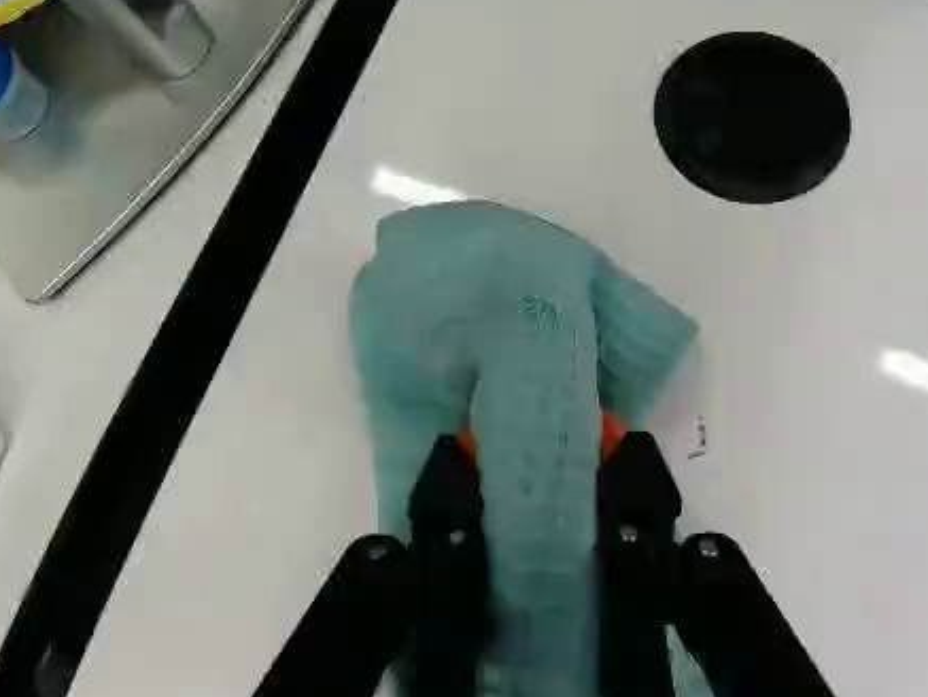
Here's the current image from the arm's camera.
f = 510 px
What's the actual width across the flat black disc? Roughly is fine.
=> To grasp the flat black disc, the gripper must open about 9cm.
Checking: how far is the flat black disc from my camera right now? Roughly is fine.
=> The flat black disc sits 23cm from the camera.
